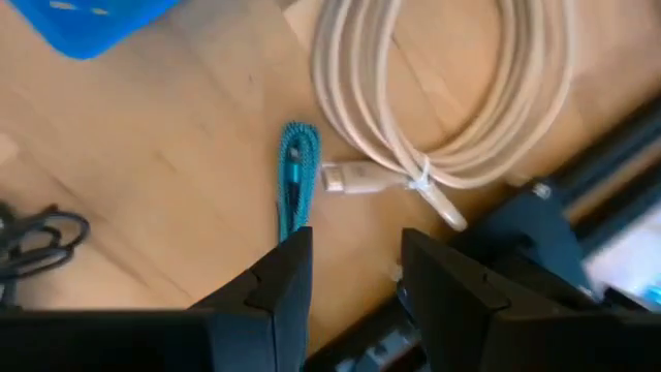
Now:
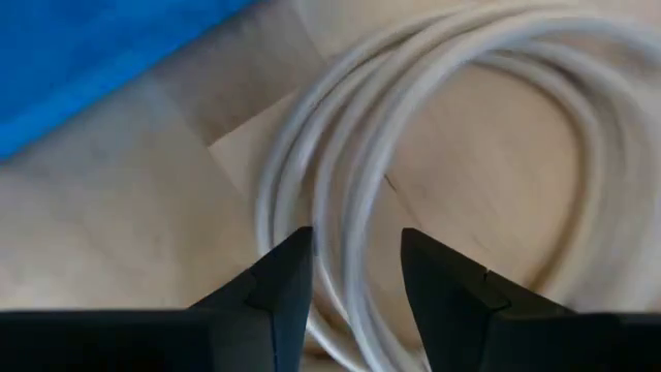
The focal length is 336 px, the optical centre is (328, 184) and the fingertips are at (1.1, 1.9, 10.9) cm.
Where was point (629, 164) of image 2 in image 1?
[533, 45]
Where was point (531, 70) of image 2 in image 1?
out of view
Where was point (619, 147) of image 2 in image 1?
[527, 30]
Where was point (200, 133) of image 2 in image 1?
[277, 2]
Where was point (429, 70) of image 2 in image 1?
out of view
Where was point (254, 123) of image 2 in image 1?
out of view
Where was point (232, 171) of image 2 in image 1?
[298, 31]
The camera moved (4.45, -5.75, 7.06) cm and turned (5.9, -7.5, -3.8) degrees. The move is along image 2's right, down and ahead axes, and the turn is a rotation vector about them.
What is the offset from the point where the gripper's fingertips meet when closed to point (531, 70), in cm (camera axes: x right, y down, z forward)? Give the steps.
Match in image 1: out of view, so can't triangulate
Depth ≈ 11.5 cm
Right of the camera = (x - centre x) × depth / focal length = (531 - 328) × 11.5 / 336 = 6.9 cm
Down from the camera = (y - centre y) × depth / focal length = (70 - 184) × 11.5 / 336 = -3.9 cm
From the fingertips = (right, down, depth) - fingertips = (6.9, -3.9, 11.5) - (1.1, 1.9, 10.9) = (5.8, -5.8, 0.6) cm
Between the fingers? no
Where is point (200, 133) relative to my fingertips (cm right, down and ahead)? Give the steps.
Match in image 1: (277, 2)
Lens distortion: small
Corrected for the turn = (277, 2) rotated by (-5.9, 7.5, 3.8) degrees = (333, 45)
Shift in x = 333 - 200 = 133 px
Pixels from centre = 333 - 328 = 5 px
Depth = (focal length × move right - pixels from centre × move ahead) / shift = (336 × 4.45 - 5 × 7.06) / 133 = (1495.2 - 35.3) / 133 = 1459.9 / 133 = 11.0 cm
Right of the camera = (x - centre x) × depth / focal length = (200 - 328) × 11.0 / 336 = -4.2 cm
Down from the camera = (y - centre y) × depth / focal length = (133 - 184) × 11.0 / 336 = -1.7 cm
From the fingertips = (right, down, depth) - fingertips = (-4.2, -1.7, 11.0) - (1.1, 1.9, 10.9) = (-5.3, -3.6, 0.1) cm
Between the fingers? no
